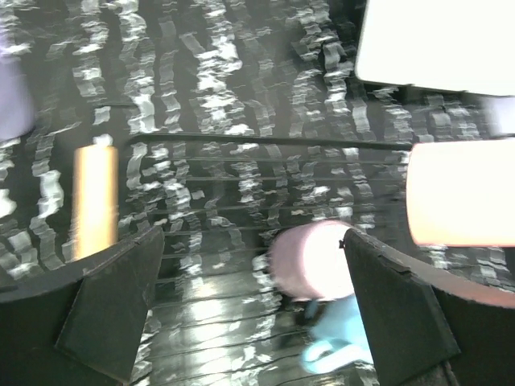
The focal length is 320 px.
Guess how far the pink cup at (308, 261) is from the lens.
317 mm
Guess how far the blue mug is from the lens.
324 mm
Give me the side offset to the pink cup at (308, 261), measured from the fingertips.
right 52 mm
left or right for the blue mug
right
